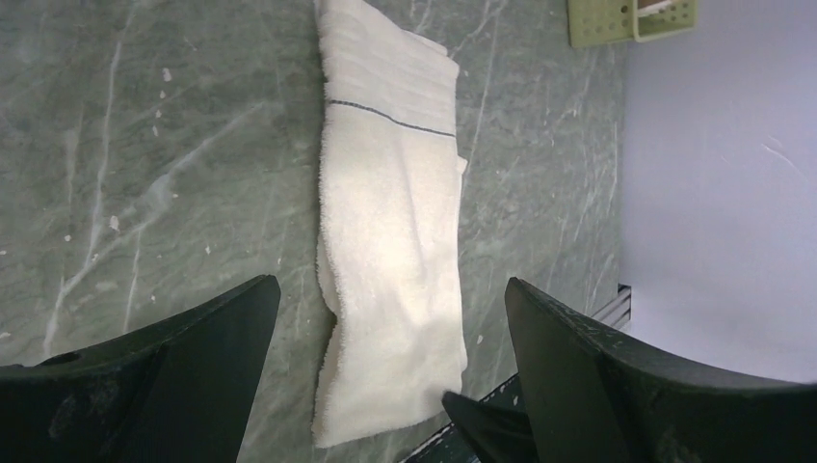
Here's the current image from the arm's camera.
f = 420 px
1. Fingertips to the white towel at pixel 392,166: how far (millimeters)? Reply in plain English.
roughly 164 millimetres
